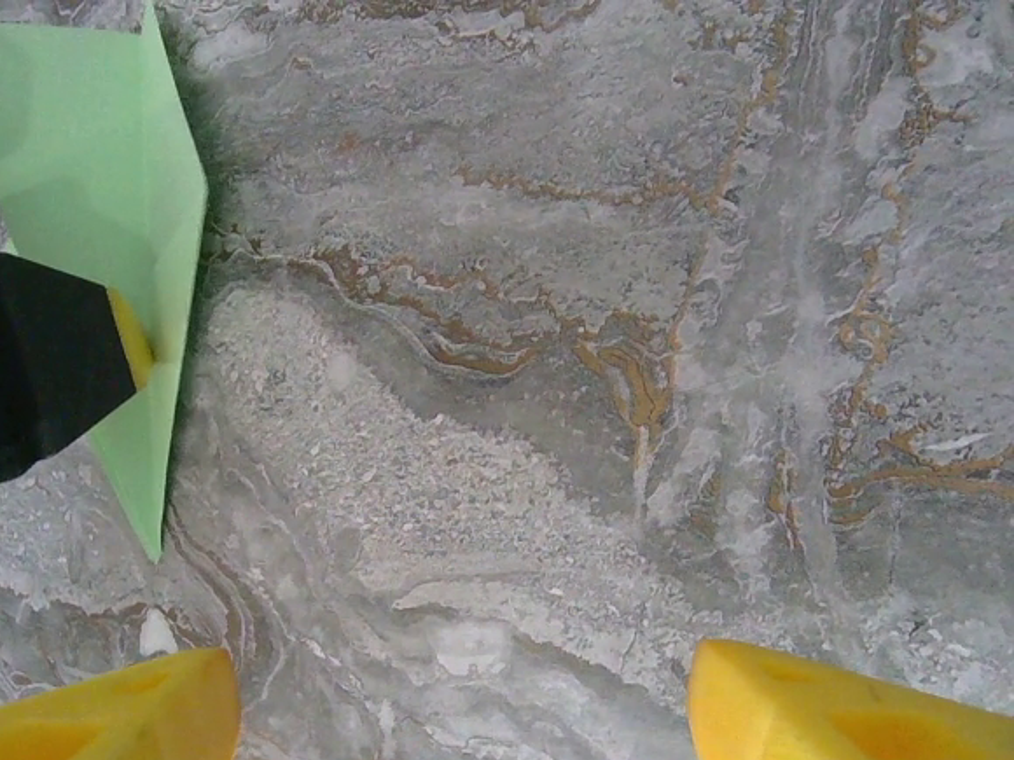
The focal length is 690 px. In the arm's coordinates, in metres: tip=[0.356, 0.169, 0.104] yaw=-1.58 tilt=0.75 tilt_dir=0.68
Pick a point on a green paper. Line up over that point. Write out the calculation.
Green paper: at (72, 117)
Going straight down, the gripper lands at: (642, 597)
Offset right in the image ≈ -0.215 m
Offset up in the image ≈ 0.180 m
Image right, in the arm's axes = (cos(yaw), sin(yaw)) = (cos(-1.58), sin(-1.58)) = (-0.009, -1.000)
Image up, in the arm's axes = (-sin(yaw), cos(yaw)) = (1.000, -0.009)
Move = offset right × image right + offset up × image up = -0.215 × (-0.009, -1.000) + 0.180 × (1.000, -0.009) = (0.182, 0.213) m
Goal = tip + move = (0.356, 0.169) + (0.182, 0.213) = (0.538, 0.382) m
Length of the move = √(0.182² + 0.213²) = 0.280 m
Lined up before the move (within 0.02 m)? 0.280 ≥ 0.02, so no
